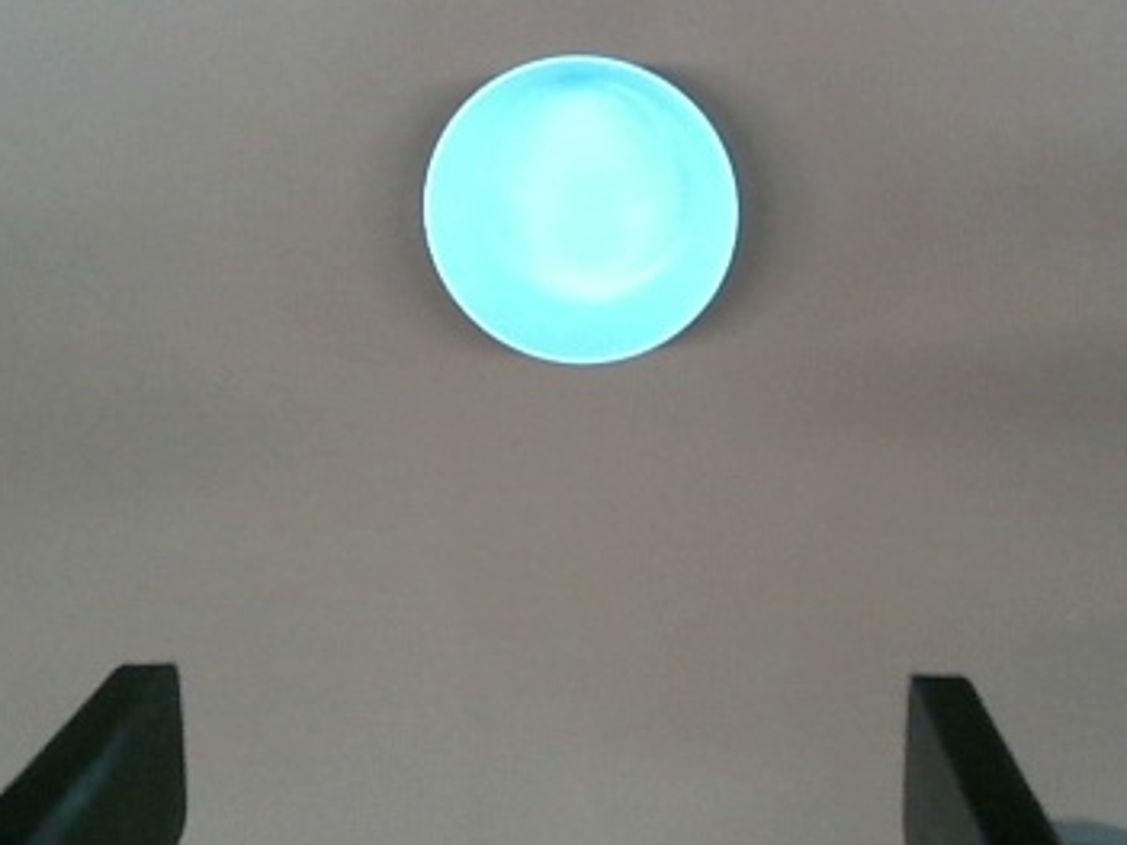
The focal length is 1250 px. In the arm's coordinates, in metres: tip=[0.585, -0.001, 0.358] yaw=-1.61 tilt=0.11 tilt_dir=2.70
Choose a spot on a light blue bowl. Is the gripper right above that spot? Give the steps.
Light blue bowl: pixel (582, 184)
Spot straight below the gripper: (638, 207)
Error right in the picture ≈ -0.023 m
Error up in the picture ≈ 0.009 m
Picture right, in the arm's axes = (cos(yaw), sin(yaw)) = (cos(-1.61), sin(-1.61)) = (-0.039, -0.999)
Picture up, in the arm's axes = (-sin(yaw), cos(yaw)) = (0.999, -0.039)
Move = error right * picture right + error up * picture up = -0.023 * (-0.039, -0.999) + 0.009 * (0.999, -0.039) = (0.010, 0.023) m
New position = tip + move = (0.585, -0.001) + (0.010, 0.023) = (0.595, 0.022) m
Length of the move = sqrt(0.010^2 + 0.023^2) = 0.025 m
Lined up (within 0.02 m)? 0.025 >= 0.02, so no
